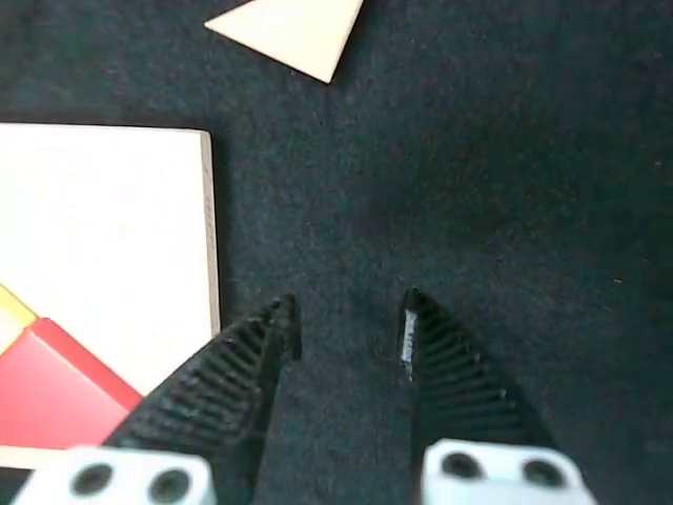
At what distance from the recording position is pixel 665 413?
0.520 feet

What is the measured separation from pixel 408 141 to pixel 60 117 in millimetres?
103

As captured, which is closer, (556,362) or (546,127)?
(546,127)

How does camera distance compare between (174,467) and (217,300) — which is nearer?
(174,467)

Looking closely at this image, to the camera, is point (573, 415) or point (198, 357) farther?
point (573, 415)

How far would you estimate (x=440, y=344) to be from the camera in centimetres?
10.9

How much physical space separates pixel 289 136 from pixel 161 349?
0.09m

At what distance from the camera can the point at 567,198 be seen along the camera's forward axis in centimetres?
13.9

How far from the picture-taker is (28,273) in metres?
0.16

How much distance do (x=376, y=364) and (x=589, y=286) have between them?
7.0 centimetres

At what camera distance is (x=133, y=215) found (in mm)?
148

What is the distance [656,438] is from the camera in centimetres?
16.2

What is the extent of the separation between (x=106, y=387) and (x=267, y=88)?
11.0cm

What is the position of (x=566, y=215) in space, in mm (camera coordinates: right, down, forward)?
(69, -9, 140)

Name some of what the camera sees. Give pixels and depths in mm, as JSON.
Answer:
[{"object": "wooden triangle", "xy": [296, 25], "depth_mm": 125}]

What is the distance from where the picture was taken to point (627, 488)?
0.17 meters

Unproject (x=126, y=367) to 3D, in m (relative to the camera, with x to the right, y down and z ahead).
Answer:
(-0.070, 0.042, 0.165)

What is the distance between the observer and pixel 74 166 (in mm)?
144
